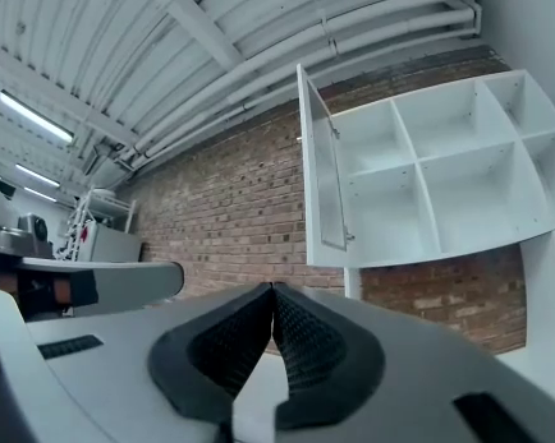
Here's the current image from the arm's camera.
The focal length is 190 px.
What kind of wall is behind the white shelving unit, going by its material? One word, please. Brick
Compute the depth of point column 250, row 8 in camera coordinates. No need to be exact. Approx. 35 in.
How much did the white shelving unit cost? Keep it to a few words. Can't tell from the photo.
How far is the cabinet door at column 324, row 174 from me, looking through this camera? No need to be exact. Approx. 20 in.
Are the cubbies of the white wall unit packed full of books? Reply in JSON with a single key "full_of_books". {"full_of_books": false}
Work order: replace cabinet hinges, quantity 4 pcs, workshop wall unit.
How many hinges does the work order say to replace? The work order says to replace 4 pcs.
